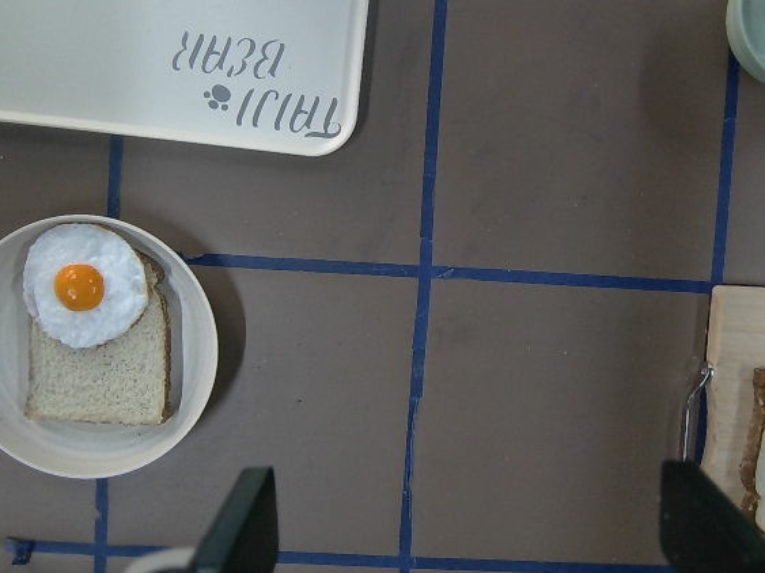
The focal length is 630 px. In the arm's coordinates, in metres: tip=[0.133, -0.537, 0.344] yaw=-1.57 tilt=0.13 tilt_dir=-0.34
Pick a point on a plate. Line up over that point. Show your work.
Plate: at (78, 450)
Spot straight below the gripper: (416, 327)
Error right in the image ≈ -0.267 m
Error up in the image ≈ -0.089 m
Image right, in the arm's axes = (cos(yaw), sin(yaw)) = (cos(-1.57), sin(-1.57)) = (0.001, -1.000)
Image up, in the arm's axes = (-sin(yaw), cos(yaw)) = (1.000, 0.001)
Move = error right × image right + error up × image up = -0.267 × (0.001, -1.000) + (-0.089) × (1.000, 0.001) = (-0.089, 0.267) m
Target = tip + move = (0.133, -0.537) + (-0.089, 0.267) = (0.044, -0.270) m
Distance to move = √((-0.089)² + 0.267²) = 0.281 m
Lined up before moving (within 0.02 m)? 0.281 ≥ 0.02, so no
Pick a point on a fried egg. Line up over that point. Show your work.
Fried egg: at (83, 277)
Spot straight below the gripper: (416, 327)
Error right in the image ≈ -0.245 m
Error up in the image ≈ 0.047 m
Image right, in the arm's axes = (cos(yaw), sin(yaw)) = (cos(-1.57), sin(-1.57)) = (0.001, -1.000)
Image up, in the arm's axes = (-sin(yaw), cos(yaw)) = (1.000, 0.001)
Move = error right × image right + error up × image up = -0.245 × (0.001, -1.000) + 0.047 × (1.000, 0.001) = (0.047, 0.245) m
Target = tip + move = (0.133, -0.537) + (0.047, 0.245) = (0.180, -0.292) m
Distance to move = √(0.047² + 0.245²) = 0.249 m
Lined up before moving (within 0.02 m)? 0.249 ≥ 0.02, so no
